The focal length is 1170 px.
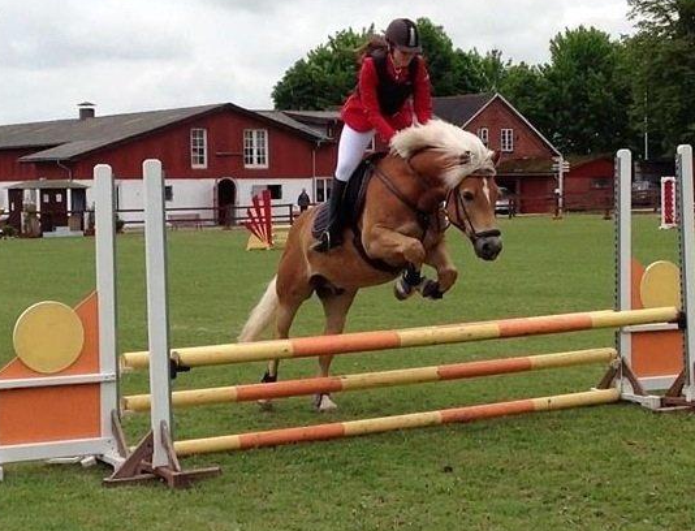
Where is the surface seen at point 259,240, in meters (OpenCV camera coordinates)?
(-2.38, -0.69, 31.62)

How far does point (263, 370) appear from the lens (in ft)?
35.3

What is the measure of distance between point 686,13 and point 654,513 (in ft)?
233

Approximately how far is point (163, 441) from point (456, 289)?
11831 mm

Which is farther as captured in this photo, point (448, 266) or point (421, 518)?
point (448, 266)

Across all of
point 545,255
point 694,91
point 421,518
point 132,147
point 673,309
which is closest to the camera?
point 421,518

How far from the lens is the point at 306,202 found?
159 ft

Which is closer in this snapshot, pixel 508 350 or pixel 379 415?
pixel 379 415

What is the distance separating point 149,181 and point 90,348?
1.06 meters

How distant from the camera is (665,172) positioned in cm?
7563

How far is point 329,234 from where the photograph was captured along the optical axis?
7980mm

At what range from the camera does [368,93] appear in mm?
7768

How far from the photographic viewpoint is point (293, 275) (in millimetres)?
8570

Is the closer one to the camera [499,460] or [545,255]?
[499,460]

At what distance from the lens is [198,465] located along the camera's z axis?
670 cm

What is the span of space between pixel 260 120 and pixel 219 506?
53949mm

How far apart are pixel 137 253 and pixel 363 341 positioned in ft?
82.8

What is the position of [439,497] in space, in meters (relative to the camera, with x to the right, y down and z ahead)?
(0.46, 1.17, 5.87)

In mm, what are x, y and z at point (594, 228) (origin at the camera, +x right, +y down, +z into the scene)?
(8434, -1268, 39889)

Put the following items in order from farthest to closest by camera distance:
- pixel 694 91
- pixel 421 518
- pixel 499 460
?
pixel 694 91 → pixel 499 460 → pixel 421 518

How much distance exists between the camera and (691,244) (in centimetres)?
805

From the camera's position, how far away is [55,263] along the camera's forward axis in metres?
27.0

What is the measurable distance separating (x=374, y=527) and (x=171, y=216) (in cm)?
4879
